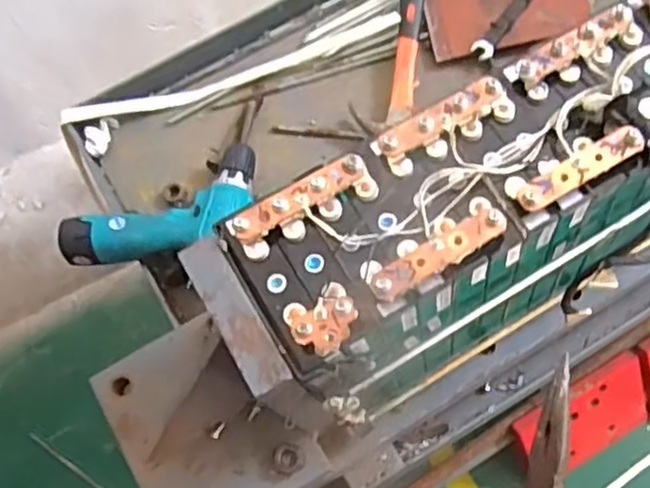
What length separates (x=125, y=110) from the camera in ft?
3.13

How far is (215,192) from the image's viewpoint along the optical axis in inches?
31.80

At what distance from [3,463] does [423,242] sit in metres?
1.41

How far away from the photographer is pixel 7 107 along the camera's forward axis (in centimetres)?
146.9

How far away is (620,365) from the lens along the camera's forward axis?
47.85 inches

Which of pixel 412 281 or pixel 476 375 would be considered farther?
pixel 476 375

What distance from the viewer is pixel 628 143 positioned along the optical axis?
48.4 centimetres

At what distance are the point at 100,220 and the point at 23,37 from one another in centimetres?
74.7

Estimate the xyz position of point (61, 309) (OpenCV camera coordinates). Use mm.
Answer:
(-584, 158, 1648)

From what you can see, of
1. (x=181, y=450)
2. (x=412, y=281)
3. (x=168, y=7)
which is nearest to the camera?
(x=412, y=281)

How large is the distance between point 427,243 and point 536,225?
8.2 cm

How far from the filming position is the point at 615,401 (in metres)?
1.24

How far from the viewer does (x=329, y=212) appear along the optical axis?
20.22 inches

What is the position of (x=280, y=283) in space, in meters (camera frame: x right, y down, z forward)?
(-0.029, 0.030, 0.502)

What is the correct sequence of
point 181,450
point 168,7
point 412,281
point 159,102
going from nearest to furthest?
point 412,281, point 181,450, point 159,102, point 168,7

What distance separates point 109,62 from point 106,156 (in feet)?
1.96

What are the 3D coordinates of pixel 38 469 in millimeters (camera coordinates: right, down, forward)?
(-616, 500, 1560)

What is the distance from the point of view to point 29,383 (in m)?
1.60

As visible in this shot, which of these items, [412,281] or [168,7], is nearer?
[412,281]

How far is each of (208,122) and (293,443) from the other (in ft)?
1.58

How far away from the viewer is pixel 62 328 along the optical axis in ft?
5.36

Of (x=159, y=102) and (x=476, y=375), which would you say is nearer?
(x=476, y=375)

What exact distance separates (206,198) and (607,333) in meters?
0.48
